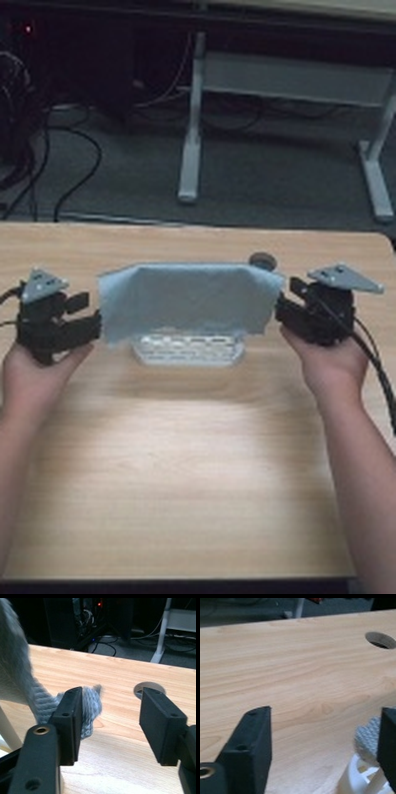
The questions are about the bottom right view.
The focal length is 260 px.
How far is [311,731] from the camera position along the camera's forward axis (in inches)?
9.23

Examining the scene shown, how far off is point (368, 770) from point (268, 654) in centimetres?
18.6

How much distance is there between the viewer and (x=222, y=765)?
0.071m

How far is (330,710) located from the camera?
10.23 inches

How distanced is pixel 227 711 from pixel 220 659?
0.265 ft

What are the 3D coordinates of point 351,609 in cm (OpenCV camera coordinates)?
(43.1, -69.1, 216.2)

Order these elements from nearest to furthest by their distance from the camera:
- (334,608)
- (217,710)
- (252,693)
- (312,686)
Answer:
(217,710)
(252,693)
(312,686)
(334,608)

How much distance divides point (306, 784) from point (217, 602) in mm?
1838

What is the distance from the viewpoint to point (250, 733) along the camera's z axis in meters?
0.082

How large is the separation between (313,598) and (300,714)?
2.012m

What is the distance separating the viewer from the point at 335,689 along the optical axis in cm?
28.7

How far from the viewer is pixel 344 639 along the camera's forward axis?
376 millimetres

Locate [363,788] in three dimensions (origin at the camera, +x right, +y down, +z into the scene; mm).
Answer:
(43, 60, 168)

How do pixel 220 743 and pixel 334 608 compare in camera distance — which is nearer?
pixel 220 743

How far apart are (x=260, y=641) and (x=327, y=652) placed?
0.282ft

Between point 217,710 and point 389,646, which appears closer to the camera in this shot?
point 217,710

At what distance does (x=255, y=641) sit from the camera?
33.2 cm

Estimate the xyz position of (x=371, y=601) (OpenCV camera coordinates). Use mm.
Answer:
(659, -853, 2427)

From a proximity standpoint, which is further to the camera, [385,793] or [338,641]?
[338,641]

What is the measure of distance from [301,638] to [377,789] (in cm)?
24.5

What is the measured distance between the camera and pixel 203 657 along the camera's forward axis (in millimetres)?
289

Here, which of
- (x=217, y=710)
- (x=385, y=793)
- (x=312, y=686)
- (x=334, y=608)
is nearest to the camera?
(x=385, y=793)

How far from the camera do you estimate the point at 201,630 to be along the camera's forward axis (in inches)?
12.95
